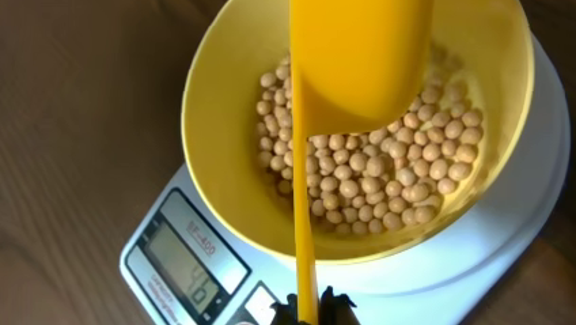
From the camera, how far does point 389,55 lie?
10.1 cm

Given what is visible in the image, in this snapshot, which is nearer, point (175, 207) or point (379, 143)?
point (379, 143)

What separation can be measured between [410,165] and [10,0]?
40.5cm

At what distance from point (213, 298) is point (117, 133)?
0.144 meters

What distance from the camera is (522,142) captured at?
0.517 ft

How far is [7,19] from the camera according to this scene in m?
0.397

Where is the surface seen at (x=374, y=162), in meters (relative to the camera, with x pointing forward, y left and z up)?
(0.165, -0.033, 0.000)

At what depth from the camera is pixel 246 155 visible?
7.10 inches

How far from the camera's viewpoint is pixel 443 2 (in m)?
0.159

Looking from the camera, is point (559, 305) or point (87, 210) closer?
point (559, 305)

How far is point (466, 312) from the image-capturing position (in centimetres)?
16.5

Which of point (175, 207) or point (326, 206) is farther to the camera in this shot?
point (175, 207)

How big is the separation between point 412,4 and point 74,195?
0.272 meters

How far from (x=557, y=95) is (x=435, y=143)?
50 mm

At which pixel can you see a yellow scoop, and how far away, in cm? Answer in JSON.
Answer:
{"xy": [359, 21], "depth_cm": 9.8}

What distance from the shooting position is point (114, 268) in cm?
26.7

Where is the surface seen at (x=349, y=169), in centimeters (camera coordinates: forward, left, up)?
(16.9, -2.4, -0.3)

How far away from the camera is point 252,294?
0.202 m
